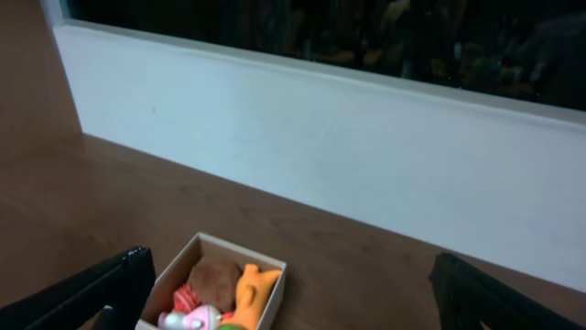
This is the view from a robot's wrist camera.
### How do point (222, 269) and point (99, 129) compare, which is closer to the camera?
Point (222, 269).

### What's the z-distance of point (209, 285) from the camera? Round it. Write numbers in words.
Fifty-two centimetres.

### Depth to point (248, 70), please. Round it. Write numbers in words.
Seventy centimetres.

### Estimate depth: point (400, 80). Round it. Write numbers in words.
Sixty-three centimetres.

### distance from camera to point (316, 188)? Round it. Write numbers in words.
Eighty centimetres.

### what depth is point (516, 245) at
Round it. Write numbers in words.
Sixty-six centimetres.

